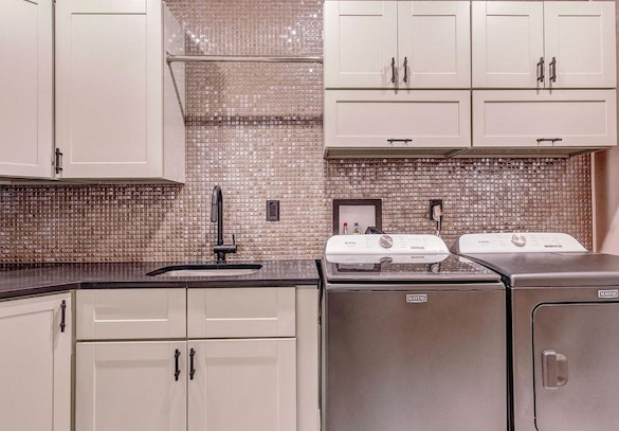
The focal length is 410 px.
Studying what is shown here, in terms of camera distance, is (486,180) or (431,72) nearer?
(431,72)

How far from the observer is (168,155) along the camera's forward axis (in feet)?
6.38

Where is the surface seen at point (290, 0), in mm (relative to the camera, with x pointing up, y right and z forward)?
(1178, -104, 2219)

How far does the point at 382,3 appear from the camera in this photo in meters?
1.87

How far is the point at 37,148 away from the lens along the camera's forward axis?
1782 mm

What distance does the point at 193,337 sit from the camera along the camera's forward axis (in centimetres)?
160

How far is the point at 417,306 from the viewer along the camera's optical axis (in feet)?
4.79

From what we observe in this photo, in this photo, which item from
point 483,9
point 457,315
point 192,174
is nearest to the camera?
point 457,315

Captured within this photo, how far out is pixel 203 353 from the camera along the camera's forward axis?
1.60 m

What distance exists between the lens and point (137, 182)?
2076 millimetres

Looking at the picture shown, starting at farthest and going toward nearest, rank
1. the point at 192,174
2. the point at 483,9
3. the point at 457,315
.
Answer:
the point at 192,174, the point at 483,9, the point at 457,315

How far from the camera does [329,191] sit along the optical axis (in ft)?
7.32

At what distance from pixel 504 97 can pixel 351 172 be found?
819mm

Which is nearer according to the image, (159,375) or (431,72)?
(159,375)

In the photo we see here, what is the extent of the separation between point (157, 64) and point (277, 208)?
92cm

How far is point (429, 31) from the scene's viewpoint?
1880mm

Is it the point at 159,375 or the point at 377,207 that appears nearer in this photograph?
the point at 159,375

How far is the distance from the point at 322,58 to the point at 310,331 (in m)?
1.27

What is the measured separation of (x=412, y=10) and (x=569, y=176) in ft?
4.19

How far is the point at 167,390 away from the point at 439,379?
1.04 metres

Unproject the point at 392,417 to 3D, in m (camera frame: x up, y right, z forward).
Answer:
(-0.73, 0.30, 1.46)

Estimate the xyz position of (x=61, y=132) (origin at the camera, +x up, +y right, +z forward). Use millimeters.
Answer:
(374, -1124, 1838)

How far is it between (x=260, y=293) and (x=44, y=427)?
950 mm
